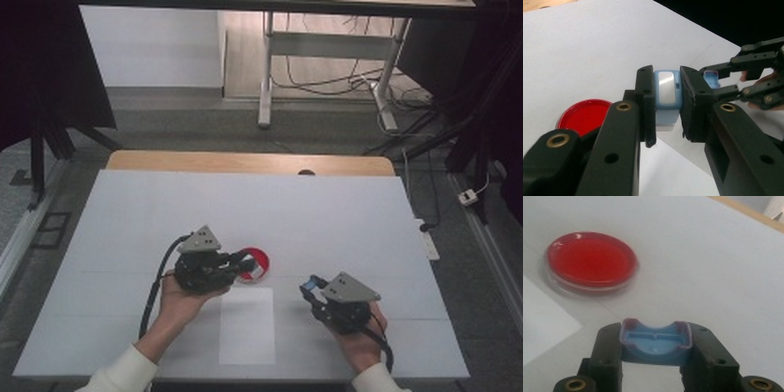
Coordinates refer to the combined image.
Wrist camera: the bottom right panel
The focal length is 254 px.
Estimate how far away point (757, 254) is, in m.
0.29
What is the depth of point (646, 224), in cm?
29.9
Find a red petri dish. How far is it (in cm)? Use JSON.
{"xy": [591, 261], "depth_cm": 21.2}
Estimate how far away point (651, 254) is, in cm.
25.8
